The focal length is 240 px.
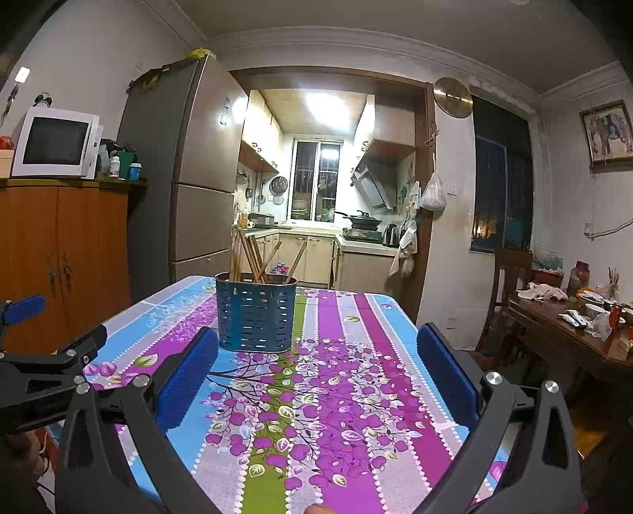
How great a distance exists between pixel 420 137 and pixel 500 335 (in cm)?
164.4

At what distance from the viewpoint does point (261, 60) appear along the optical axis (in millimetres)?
1360

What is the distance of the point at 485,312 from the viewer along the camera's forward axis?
1642 mm

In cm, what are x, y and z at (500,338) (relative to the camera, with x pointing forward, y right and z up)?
(139.2, 138.6, -58.5)

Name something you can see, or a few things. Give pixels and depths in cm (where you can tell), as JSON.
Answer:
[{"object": "wooden side table", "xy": [569, 336]}, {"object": "blue perforated utensil holder", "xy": [256, 315], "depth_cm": 42.4}, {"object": "chair", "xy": [510, 272], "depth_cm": 152.1}]

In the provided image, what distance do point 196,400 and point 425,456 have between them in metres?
0.32

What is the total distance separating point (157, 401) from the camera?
2.31 inches

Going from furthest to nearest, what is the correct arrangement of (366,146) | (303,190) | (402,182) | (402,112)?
(303,190) > (402,182) > (366,146) > (402,112)

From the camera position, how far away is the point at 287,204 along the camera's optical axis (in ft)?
12.32

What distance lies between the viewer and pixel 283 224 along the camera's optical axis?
376.6cm

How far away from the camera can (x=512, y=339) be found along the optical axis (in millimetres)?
1303

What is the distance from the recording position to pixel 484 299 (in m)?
1.62

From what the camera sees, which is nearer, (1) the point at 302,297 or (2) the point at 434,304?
(1) the point at 302,297

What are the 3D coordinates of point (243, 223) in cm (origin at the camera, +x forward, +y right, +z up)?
(312.1, -100.5, 50.9)

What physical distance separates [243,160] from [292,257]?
1.49 metres

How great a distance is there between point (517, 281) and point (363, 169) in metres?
1.96

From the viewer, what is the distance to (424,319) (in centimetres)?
164.4

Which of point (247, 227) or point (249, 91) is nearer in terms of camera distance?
point (249, 91)
